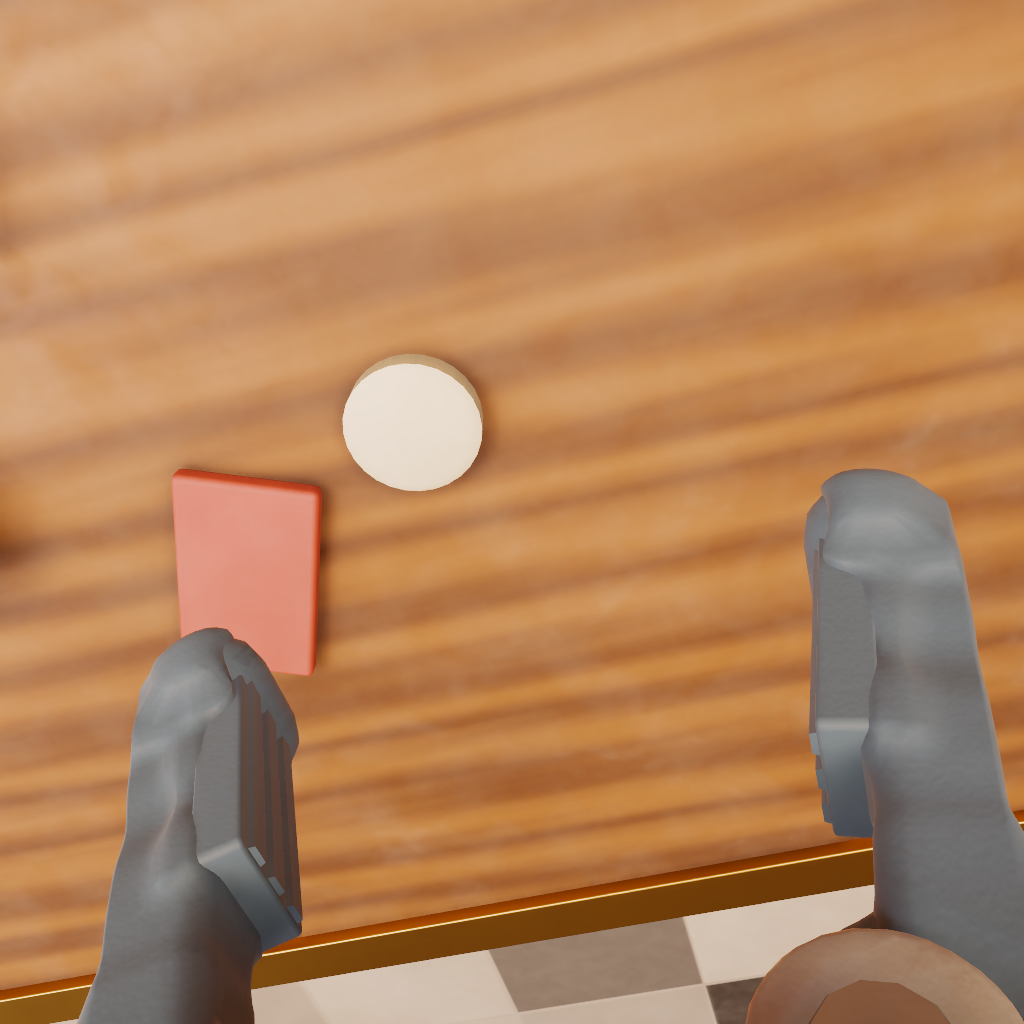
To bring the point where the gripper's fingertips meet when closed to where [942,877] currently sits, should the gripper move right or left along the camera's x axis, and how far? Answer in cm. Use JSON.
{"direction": "right", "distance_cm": 2.9}

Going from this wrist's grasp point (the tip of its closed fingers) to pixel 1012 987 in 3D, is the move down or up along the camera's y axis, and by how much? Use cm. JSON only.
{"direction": "down", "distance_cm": 1.7}

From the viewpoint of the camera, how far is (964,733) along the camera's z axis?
77mm

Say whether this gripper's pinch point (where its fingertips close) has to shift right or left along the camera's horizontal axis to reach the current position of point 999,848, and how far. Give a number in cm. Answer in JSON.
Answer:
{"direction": "right", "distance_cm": 3.4}

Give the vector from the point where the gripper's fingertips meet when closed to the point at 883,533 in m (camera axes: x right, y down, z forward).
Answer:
(0.038, -0.012, -0.024)

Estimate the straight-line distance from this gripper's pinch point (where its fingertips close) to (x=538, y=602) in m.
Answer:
0.410

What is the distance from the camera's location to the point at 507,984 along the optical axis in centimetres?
229.6

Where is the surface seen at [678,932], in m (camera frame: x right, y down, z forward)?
(0.408, 1.030, 2.182)

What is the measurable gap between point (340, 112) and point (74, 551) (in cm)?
29.3

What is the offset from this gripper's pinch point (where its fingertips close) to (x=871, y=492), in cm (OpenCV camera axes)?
(3.8, -1.6, -2.1)

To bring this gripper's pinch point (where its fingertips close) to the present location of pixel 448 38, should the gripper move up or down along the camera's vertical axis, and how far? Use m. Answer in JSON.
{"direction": "up", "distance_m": 0.217}

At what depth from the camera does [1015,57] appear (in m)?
0.383

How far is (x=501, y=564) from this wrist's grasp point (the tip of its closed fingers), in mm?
395

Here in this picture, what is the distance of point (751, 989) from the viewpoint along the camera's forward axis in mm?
2294

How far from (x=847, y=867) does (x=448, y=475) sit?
0.414m

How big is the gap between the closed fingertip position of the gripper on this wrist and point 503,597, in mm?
408

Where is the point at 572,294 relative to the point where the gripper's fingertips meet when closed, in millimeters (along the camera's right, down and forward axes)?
(27, -121, 315)

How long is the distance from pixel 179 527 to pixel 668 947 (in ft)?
6.912

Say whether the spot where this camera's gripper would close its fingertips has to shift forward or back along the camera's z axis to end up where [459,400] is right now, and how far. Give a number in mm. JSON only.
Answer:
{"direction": "forward", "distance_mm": 325}

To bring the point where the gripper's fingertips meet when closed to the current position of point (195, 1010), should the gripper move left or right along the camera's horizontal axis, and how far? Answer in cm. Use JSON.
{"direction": "left", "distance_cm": 3.0}
